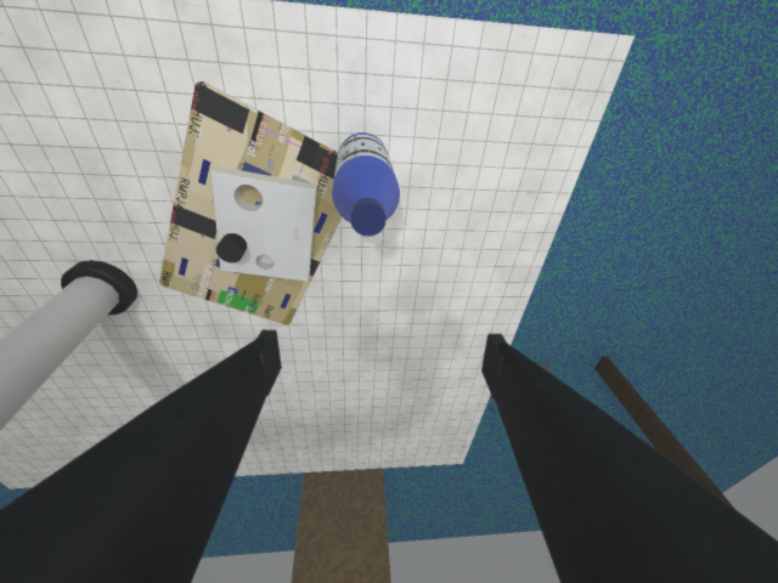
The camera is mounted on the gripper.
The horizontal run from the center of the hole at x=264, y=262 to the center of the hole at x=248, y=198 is 9.7 centimetres.
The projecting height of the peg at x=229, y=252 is 2.4 centimetres.
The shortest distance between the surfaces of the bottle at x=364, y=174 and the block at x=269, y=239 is 3.7 centimetres.
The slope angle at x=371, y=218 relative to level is 0°.
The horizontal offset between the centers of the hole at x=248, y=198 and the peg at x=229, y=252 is 7.4 centimetres.
